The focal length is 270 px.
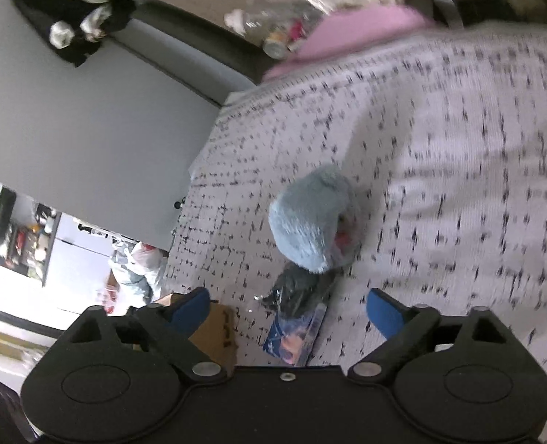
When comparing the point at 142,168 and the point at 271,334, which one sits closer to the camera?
the point at 271,334

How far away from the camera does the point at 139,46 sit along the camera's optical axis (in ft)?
3.558

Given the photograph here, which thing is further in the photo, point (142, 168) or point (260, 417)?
point (142, 168)

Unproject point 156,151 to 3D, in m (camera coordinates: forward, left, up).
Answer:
(1.326, 0.622, 0.371)

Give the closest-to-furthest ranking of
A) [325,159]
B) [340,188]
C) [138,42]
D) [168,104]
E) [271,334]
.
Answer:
1. [340,188]
2. [271,334]
3. [325,159]
4. [138,42]
5. [168,104]

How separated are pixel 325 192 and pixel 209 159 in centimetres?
36.2

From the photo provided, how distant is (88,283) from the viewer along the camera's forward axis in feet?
6.848

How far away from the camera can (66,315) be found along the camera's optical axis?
221.1 centimetres

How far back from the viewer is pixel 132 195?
49.98 inches

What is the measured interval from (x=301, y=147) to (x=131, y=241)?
145.0cm

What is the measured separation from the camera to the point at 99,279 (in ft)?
7.071

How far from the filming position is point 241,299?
1.165 feet

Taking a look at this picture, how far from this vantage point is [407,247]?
0.211m

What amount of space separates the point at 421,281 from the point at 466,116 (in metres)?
0.162

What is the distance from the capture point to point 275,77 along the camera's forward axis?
491mm

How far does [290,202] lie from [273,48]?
506 mm

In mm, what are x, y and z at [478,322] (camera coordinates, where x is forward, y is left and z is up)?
(66, -66, -33)

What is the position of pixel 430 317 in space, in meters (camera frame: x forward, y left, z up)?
(0.075, -0.051, -0.031)

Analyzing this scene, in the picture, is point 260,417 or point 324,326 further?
point 324,326

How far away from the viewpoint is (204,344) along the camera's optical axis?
295 millimetres

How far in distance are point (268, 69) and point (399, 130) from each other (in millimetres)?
459

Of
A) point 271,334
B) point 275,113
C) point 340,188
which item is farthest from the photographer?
point 275,113

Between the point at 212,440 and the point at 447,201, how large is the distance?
0.231 metres
